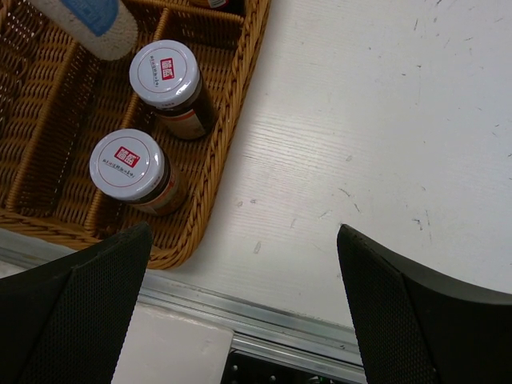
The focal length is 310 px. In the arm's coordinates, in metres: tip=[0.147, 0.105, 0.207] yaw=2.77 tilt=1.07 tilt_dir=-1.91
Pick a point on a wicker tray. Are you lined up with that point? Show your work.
Wicker tray: at (65, 98)
Spot straight below the gripper: (261, 243)
Error right in the picture ≈ -0.212 m
Error up in the picture ≈ 0.153 m
Picture right, in the arm's axes = (cos(yaw), sin(yaw)) = (cos(2.77), sin(2.77)) = (-0.932, 0.363)
Picture up, in the arm's axes = (-sin(yaw), cos(yaw)) = (-0.363, -0.932)
Move = error right · picture right + error up · picture up = -0.212 · (-0.932, 0.363) + 0.153 · (-0.363, -0.932) = (0.142, -0.220) m
Target = tip + move = (0.147, 0.105) + (0.142, -0.220) = (0.289, -0.115) m
Distance to move = √(0.142² + (-0.220)²) = 0.262 m
Lined up (within 0.02 m)? 0.262 ≥ 0.02, so no
